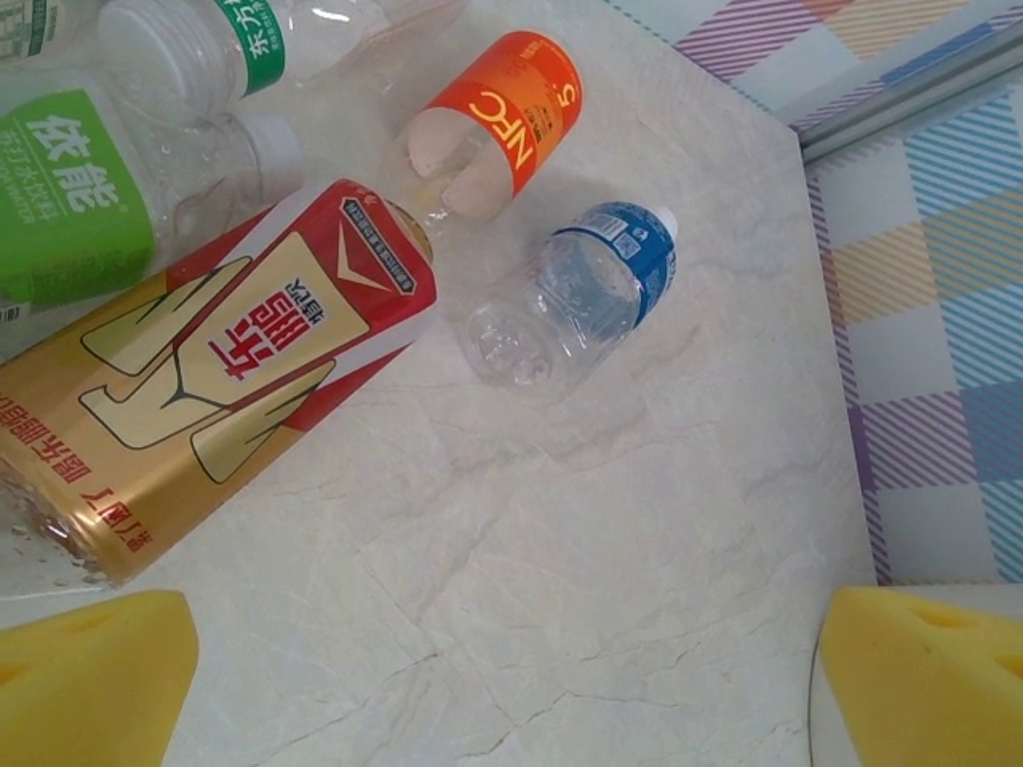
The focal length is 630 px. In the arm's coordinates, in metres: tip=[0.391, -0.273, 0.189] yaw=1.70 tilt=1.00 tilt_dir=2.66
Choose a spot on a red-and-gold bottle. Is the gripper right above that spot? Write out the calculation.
Red-and-gold bottle: pixel (208, 376)
Where the gripper would land: (182, 604)
Error right in the image ≈ -0.019 m (measured in the arm's xy plane; from this camera angle, the point appears right of the landing spot)
Error up in the image ≈ 0.060 m
Image right, in the arm's axes = (cos(yaw), sin(yaw)) = (cos(1.70), sin(1.70)) = (-0.129, 0.992)
Image up, in the arm's axes = (-sin(yaw), cos(yaw)) = (-0.992, -0.129)
Move = error right × image right + error up × image up = -0.019 × (-0.129, 0.992) + 0.060 × (-0.992, -0.129) = (-0.057, -0.027) m
New position = tip + move = (0.391, -0.273) + (-0.057, -0.027) = (0.334, -0.300) m
Distance to move = √((-0.057)² + (-0.027)²) = 0.063 m
Lined up (within 0.02 m)? 0.063 ≥ 0.02, so no
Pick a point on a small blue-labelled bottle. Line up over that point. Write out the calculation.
Small blue-labelled bottle: pixel (584, 296)
Where the gripper would land: (182, 604)
Error right in the image ≈ 0.154 m
Error up in the image ≈ 0.142 m
Image right, in the arm's axes = (cos(yaw), sin(yaw)) = (cos(1.70), sin(1.70)) = (-0.129, 0.992)
Image up, in the arm's axes = (-sin(yaw), cos(yaw)) = (-0.992, -0.129)
Move = error right × image right + error up × image up = 0.154 × (-0.129, 0.992) + 0.142 × (-0.992, -0.129) = (-0.161, 0.134) m
New position = tip + move = (0.391, -0.273) + (-0.161, 0.134) = (0.230, -0.139) m
Distance to move = √((-0.161)² + 0.134²) = 0.209 m
Lined up before the move (within 0.02 m)? 0.209 ≥ 0.02, so no
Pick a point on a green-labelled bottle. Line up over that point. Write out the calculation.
Green-labelled bottle: pixel (80, 200)
Where the gripper would land: (182, 604)
Error right in the image ≈ -0.056 m
Error up in the image ≈ 0.103 m
Image right, in the arm's axes = (cos(yaw), sin(yaw)) = (cos(1.70), sin(1.70)) = (-0.129, 0.992)
Image up, in the arm's axes = (-sin(yaw), cos(yaw)) = (-0.992, -0.129)
Move = error right × image right + error up × image up = -0.056 × (-0.129, 0.992) + 0.103 × (-0.992, -0.129) = (-0.095, -0.069) m
New position = tip + move = (0.391, -0.273) + (-0.095, -0.069) = (0.296, -0.342) m
Distance to move = √((-0.095)² + (-0.069)²) = 0.117 m
Lined up before the move (within 0.02 m)? 0.117 ≥ 0.02, so no
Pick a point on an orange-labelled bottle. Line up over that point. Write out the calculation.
Orange-labelled bottle: pixel (504, 136)
Where the gripper would land: (182, 604)
Error right in the image ≈ 0.085 m
Error up in the image ≈ 0.192 m
Image right, in the arm's axes = (cos(yaw), sin(yaw)) = (cos(1.70), sin(1.70)) = (-0.129, 0.992)
Image up, in the arm's axes = (-sin(yaw), cos(yaw)) = (-0.992, -0.129)
Move = error right × image right + error up × image up = 0.085 × (-0.129, 0.992) + 0.192 × (-0.992, -0.129) = (-0.201, 0.060) m
New position = tip + move = (0.391, -0.273) + (-0.201, 0.060) = (0.190, -0.213) m
Distance to move = √((-0.201)² + 0.060²) = 0.210 m
Lined up before the move (within 0.02 m)? 0.210 ≥ 0.02, so no
